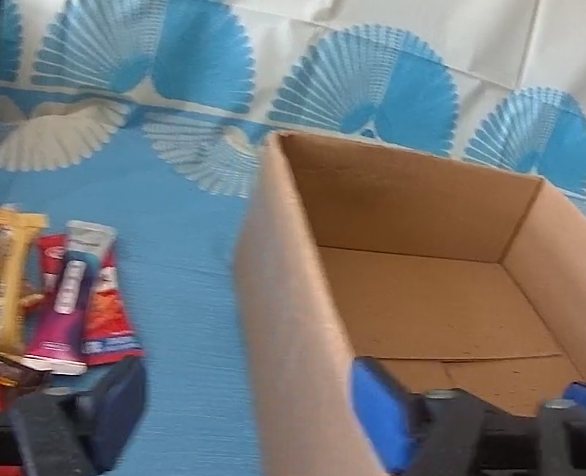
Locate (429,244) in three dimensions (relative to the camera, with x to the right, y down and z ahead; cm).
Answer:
(12.8, 0.6, 50.1)

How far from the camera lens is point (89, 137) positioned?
571 millimetres

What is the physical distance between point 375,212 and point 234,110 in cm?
26.4

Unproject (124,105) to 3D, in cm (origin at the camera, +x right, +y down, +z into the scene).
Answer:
(-19.5, -15.5, 60.1)

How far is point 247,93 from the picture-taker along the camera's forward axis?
0.645 m

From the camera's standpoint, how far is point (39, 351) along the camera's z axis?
319 mm

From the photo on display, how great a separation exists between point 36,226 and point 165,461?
0.626 ft

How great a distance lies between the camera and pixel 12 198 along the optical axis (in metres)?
0.477

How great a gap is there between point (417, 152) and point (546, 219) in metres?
0.150

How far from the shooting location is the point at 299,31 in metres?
0.635

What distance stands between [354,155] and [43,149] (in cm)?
33.9

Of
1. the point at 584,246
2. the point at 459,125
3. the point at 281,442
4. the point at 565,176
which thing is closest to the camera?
the point at 281,442

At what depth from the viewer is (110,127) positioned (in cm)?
59.1

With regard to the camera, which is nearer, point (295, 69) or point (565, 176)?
point (295, 69)

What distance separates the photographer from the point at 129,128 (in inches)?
23.71

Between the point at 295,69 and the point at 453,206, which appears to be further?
the point at 295,69

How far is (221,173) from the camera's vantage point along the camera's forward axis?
1.963 feet

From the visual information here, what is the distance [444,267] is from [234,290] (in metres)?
0.194

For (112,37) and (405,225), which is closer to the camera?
(405,225)

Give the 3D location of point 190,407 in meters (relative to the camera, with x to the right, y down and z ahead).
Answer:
(-0.066, 0.110, 0.337)

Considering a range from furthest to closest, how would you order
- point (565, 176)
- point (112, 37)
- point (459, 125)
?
point (565, 176) > point (459, 125) > point (112, 37)

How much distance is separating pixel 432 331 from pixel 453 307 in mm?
43

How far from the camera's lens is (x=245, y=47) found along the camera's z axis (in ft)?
2.061
